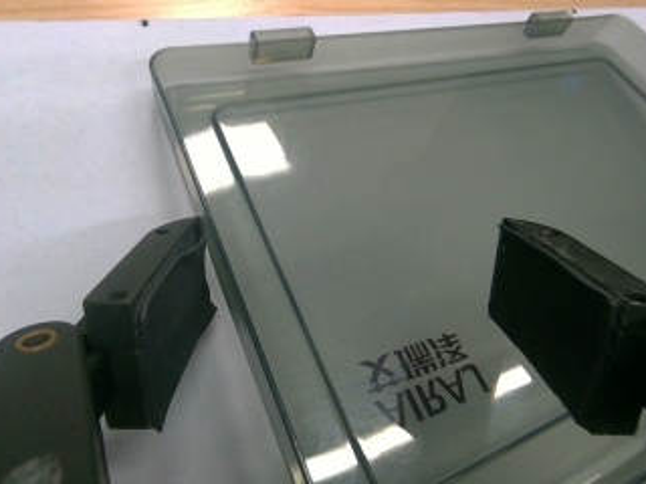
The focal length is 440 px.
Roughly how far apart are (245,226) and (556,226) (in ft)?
0.34

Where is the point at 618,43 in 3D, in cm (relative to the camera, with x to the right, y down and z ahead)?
(14.4, -9.7, 21.9)

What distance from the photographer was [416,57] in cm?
17.4

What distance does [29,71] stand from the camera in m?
0.12

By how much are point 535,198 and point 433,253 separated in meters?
0.06

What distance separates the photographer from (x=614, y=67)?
21.0 cm

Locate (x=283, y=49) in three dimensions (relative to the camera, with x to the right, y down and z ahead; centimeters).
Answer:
(-1.3, -6.4, 14.5)

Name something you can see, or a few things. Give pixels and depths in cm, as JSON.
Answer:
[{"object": "lid", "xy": [441, 182], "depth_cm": 14.0}]

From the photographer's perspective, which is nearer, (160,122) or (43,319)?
(43,319)

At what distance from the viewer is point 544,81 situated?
0.621 ft

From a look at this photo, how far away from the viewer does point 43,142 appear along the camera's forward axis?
0.361ft

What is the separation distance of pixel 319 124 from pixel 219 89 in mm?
32

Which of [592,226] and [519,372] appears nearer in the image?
[519,372]

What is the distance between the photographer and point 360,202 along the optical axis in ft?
0.40

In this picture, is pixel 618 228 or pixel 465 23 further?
pixel 465 23

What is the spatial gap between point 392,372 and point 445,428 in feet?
0.05

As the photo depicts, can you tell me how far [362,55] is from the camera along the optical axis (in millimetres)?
165

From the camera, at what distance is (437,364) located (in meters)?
0.10
